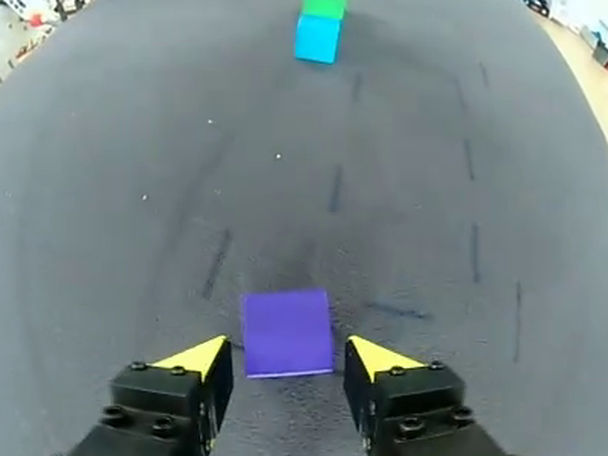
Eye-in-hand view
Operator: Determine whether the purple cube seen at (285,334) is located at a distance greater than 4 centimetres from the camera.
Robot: yes
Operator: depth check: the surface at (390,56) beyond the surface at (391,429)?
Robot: yes
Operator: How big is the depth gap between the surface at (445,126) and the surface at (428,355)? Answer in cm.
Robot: Roughly 6.6 centimetres farther from the camera.
